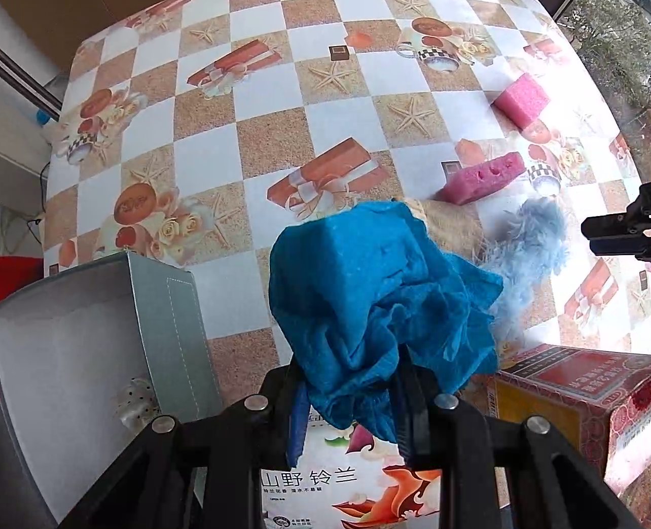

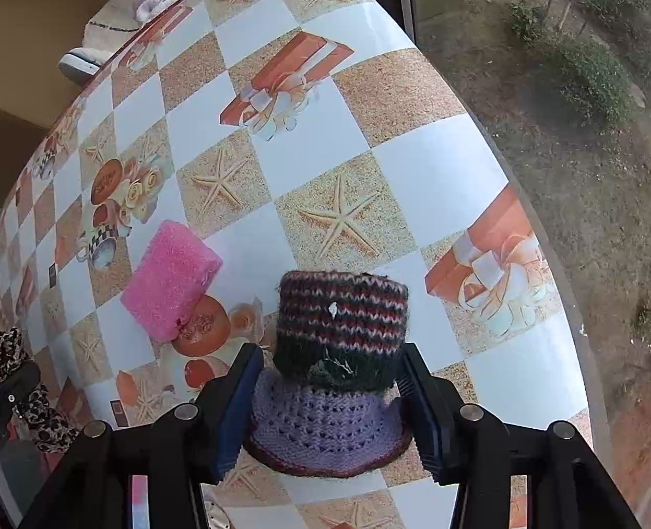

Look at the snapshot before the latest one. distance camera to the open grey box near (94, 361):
23.2 cm
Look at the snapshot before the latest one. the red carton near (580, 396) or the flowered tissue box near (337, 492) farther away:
the flowered tissue box
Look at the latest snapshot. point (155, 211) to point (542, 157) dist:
87.9 cm
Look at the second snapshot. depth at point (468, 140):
16.0 cm
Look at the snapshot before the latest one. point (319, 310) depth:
8.2 cm
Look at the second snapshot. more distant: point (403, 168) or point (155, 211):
point (155, 211)
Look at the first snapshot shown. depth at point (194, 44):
27.8 cm
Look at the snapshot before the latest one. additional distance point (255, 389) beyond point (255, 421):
16.5 cm
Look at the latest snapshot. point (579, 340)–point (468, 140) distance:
13.1 cm
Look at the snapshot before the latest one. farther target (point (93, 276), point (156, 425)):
point (93, 276)
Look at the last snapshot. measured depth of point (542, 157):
68.3 cm
